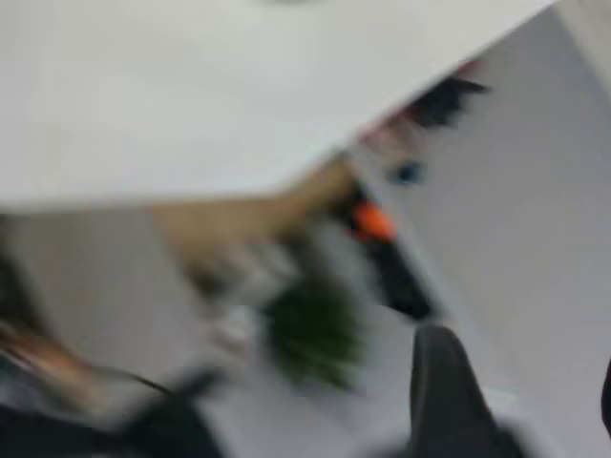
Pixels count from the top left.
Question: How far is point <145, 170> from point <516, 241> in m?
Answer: 1.28 m

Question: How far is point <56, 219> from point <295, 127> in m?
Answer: 2.39 m

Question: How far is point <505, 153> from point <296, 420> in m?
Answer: 3.80 m

